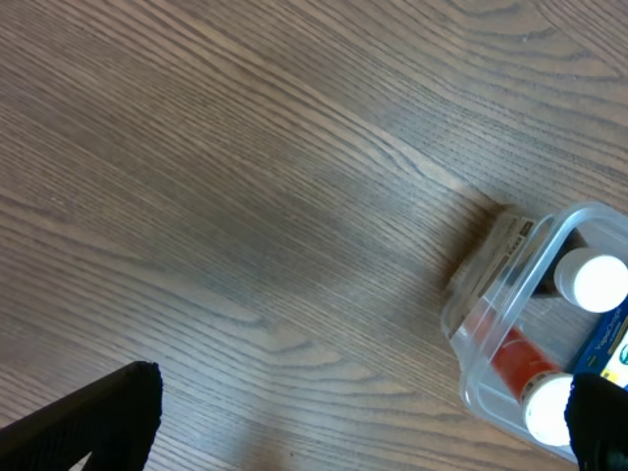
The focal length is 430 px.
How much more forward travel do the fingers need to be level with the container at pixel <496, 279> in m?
0.142 meters

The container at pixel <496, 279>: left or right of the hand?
right

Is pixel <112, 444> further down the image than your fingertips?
yes

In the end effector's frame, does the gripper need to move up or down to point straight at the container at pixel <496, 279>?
down

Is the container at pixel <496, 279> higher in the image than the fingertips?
yes

